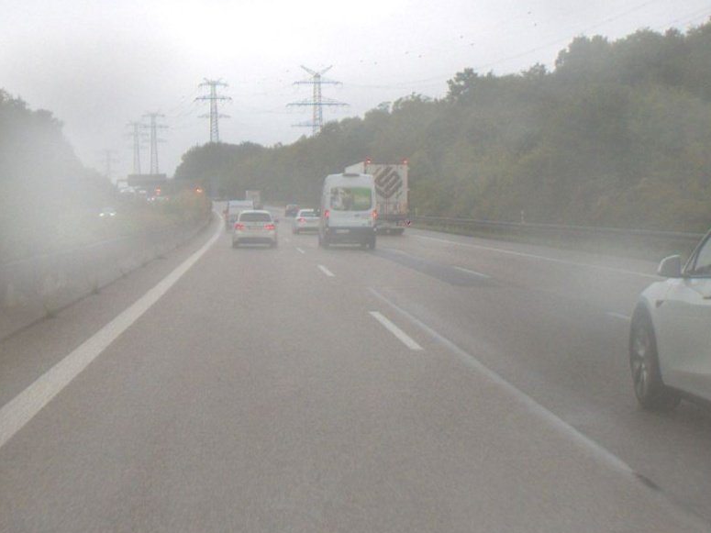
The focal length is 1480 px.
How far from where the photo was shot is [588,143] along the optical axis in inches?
2931

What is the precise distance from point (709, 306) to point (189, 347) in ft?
24.4

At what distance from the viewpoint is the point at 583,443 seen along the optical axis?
32.7 ft

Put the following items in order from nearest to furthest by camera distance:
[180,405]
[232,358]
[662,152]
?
[180,405], [232,358], [662,152]

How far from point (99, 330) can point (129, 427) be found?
8.20 metres

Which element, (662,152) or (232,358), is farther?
(662,152)

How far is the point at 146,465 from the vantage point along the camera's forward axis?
29.0 feet

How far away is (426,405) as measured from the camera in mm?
12134

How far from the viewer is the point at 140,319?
21.0 meters

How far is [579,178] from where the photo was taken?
244 ft

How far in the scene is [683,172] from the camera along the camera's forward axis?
230ft

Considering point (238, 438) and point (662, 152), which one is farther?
point (662, 152)

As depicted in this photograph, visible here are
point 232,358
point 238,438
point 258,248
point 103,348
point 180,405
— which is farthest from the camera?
point 258,248

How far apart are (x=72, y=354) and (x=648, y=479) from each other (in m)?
8.28

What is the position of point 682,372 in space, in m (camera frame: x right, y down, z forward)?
(2.34, 0.72, 10.79)

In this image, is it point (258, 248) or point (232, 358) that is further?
point (258, 248)

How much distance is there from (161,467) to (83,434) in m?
1.42

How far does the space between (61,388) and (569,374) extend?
4724 mm

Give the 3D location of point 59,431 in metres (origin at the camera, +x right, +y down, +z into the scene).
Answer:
(-2.03, 1.08, 10.12)

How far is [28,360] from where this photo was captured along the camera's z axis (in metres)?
15.1

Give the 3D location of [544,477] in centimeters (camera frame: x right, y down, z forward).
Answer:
(110, 117, 877)

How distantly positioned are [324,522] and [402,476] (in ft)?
4.82

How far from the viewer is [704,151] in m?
62.4
